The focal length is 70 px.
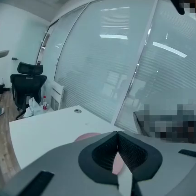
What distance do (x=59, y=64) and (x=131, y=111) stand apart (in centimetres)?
112.1

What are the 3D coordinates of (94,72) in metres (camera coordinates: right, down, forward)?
(-0.037, -0.234, 0.618)

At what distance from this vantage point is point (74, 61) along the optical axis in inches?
30.21

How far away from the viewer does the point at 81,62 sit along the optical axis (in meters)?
0.700

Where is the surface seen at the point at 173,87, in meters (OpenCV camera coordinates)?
(0.488, -0.072, 0.280)

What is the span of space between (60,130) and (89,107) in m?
0.356

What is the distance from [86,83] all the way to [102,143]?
0.645m

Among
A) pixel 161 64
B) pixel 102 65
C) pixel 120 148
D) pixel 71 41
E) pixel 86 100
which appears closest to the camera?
pixel 120 148

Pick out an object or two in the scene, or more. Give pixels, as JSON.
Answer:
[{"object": "black office chair", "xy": [27, 79]}]

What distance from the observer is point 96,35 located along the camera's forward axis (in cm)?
58.7

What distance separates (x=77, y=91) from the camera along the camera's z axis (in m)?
0.763

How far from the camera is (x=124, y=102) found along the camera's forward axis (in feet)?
1.606

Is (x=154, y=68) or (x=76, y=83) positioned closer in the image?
(x=154, y=68)

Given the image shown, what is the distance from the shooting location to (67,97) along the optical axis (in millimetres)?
871

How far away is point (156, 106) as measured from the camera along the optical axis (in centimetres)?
35.5

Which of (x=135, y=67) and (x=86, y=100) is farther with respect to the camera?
(x=86, y=100)

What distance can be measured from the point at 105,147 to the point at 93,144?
15mm

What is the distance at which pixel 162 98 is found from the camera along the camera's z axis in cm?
33.3
